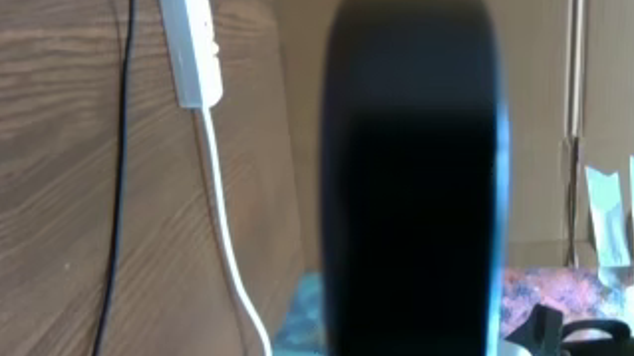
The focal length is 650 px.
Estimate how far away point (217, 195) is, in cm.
64.4
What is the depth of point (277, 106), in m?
0.922
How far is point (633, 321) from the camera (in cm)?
112.1
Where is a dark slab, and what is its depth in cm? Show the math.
Pixel: (414, 207)
Opposite edges: (324, 270), (499, 270)
Size in the image = 499 − 324 = 175 px
Real size ≈ 1.4 cm
Depth = focal length × real size / size in the image = 650 × 1.4 / 175 = 5.2 cm
